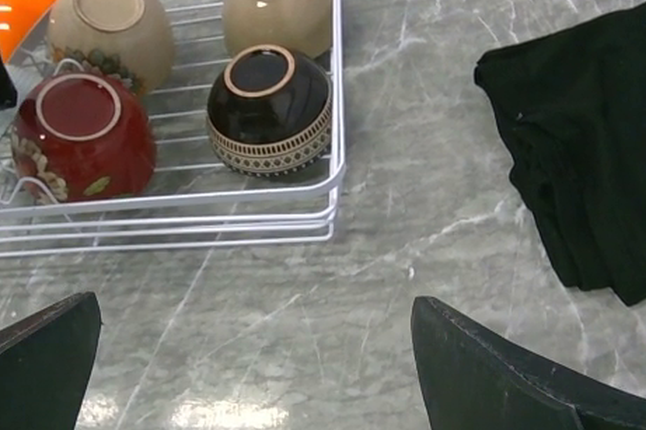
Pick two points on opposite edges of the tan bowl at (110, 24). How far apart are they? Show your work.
Real span ≈ 10.4 cm
Edge pixels: (55, 5), (173, 52)
Span in the image = √((173 - 55)² + (52 - 5)²) = 127 px
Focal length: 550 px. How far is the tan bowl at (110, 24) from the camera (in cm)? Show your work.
Distance = focal length × real span / span in the image = 550 × 10.4 / 127 = 45.0 cm
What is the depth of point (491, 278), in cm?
38.6
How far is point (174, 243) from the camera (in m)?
0.460
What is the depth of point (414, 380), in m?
0.367
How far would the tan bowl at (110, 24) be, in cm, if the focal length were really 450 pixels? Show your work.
Distance = focal length × real span / span in the image = 450 × 10.4 / 127 = 36.9 cm
